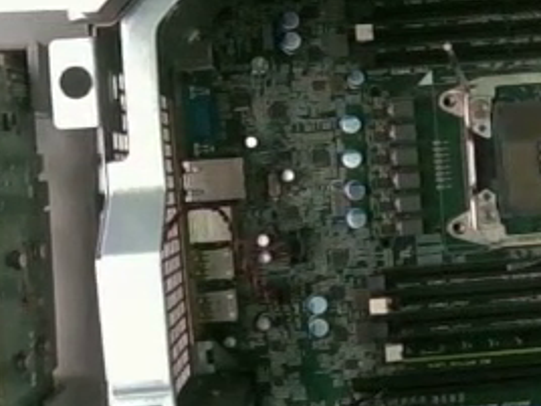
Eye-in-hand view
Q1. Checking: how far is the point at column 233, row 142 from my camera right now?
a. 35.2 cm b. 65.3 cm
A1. a.

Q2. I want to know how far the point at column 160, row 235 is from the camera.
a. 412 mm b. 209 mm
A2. b.

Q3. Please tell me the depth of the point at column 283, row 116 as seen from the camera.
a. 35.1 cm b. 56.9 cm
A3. a.

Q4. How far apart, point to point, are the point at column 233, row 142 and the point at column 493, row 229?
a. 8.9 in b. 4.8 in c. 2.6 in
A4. b.

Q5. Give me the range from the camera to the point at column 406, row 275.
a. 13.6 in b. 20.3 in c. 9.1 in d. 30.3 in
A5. a.

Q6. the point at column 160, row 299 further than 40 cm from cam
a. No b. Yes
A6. a.

